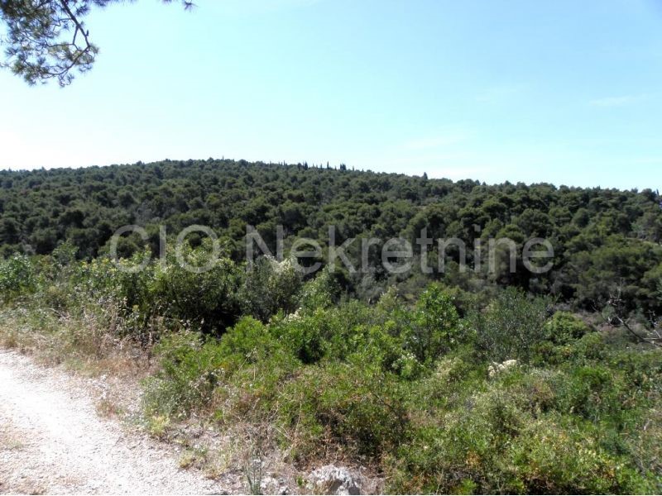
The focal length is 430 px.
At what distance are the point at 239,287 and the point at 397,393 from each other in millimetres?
5974

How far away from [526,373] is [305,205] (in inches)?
1183

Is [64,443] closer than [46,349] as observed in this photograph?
Yes

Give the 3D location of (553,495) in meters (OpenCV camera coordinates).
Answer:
(1.39, 1.55, 2.68)

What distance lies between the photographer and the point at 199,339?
5816 millimetres

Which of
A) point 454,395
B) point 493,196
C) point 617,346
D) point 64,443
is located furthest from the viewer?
point 493,196

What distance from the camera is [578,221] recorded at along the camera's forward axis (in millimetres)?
32312

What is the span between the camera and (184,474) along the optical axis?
2.85 m

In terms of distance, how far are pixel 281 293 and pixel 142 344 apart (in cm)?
453

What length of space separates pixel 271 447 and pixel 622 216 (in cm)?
3543

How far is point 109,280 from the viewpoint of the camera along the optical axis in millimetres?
6609

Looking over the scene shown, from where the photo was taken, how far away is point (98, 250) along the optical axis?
23156mm

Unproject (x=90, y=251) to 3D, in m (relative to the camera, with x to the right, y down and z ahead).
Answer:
(-13.60, 0.21, 24.28)

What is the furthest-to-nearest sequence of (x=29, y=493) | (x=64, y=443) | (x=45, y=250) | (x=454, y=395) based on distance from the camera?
(x=45, y=250), (x=454, y=395), (x=64, y=443), (x=29, y=493)

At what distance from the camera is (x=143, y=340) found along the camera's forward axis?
5562mm

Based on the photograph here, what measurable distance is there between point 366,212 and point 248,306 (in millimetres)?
27071

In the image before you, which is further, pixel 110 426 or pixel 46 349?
pixel 46 349

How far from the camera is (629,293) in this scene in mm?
21438

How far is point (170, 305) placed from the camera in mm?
6949

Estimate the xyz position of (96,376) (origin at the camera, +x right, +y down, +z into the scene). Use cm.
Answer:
(-240, 132, 440)

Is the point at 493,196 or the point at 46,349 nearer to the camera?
the point at 46,349

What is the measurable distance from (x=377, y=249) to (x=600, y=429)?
27320 millimetres

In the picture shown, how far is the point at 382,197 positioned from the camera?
137ft
